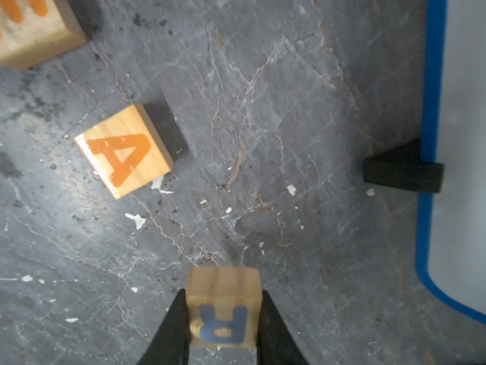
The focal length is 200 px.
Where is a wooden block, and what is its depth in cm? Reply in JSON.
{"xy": [224, 290], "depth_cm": 8.0}
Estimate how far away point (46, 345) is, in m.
0.13
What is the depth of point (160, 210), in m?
0.11
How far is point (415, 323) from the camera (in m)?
0.17
